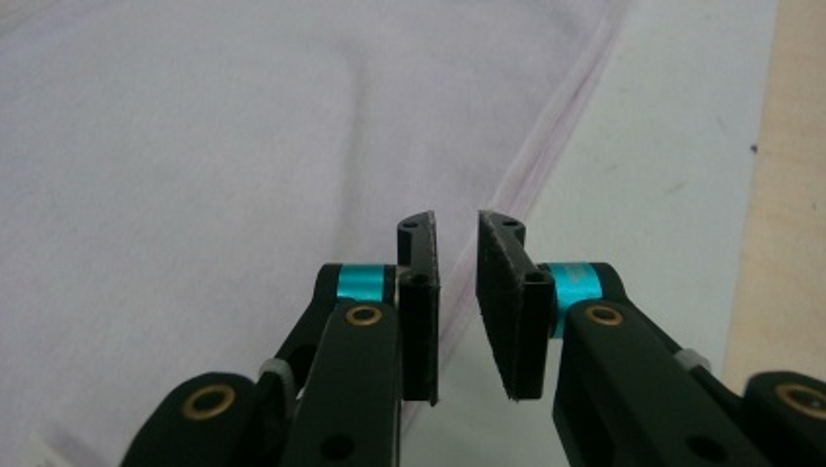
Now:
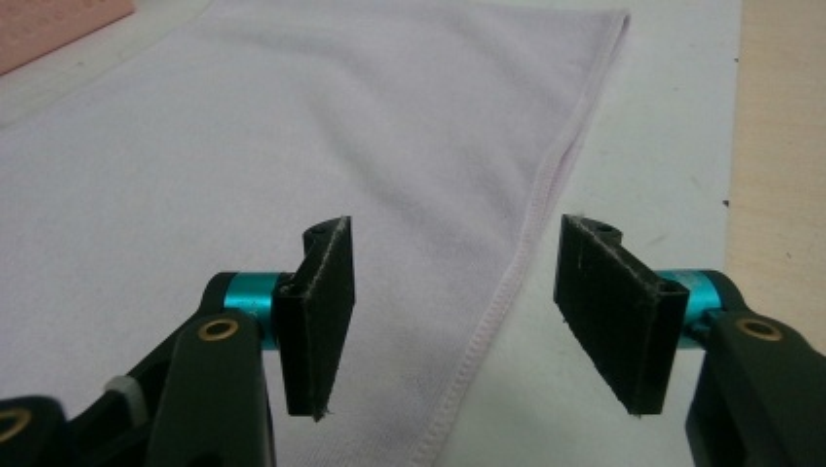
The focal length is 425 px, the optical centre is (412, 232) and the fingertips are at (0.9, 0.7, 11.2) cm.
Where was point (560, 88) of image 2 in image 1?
[582, 8]
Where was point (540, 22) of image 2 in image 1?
out of view
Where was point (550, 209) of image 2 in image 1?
[557, 150]
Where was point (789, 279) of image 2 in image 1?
[811, 231]
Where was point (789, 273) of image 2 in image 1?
[812, 225]
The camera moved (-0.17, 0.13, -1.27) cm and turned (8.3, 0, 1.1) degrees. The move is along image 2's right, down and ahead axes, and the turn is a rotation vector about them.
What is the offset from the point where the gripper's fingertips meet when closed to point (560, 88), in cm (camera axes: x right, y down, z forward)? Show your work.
Same point in image 1: (582, 8)
Lens distortion: small
Corrected for the turn = (582, 8) rotated by (-8.3, 0, -1.1) degrees = (568, 79)
Disparity in y = 79 - 88 = -9 px, too small to triangulate
Estimated depth: about 24.6 cm
Right of the camera = (x - centre x) * depth / focal length = (560 - 412) * 24.6 / 425 = 8.6 cm
Down from the camera = (y - centre y) * depth / focal length = (88 - 232) * 24.6 / 425 = -8.3 cm
From the fingertips = (right, down, depth) - fingertips = (8.6, -8.3, 24.6) - (0.9, 0.7, 11.2) = (7.7, -9.0, 13.4) cm
Would the fingertips close on that exact spot? no
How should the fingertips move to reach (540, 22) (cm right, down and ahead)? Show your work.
Same point in image 1: out of view, so can't triangulate
Estimated depth: about 30.8 cm
Right of the camera: about 9.4 cm
Down from the camera: about -15.4 cm
From the fingertips = (right, down, depth) - fingertips = (9.4, -15.4, 30.8) - (0.9, 0.7, 11.2) = (8.5, -16.1, 19.6) cm
Would the fingertips close on that exact spot? no
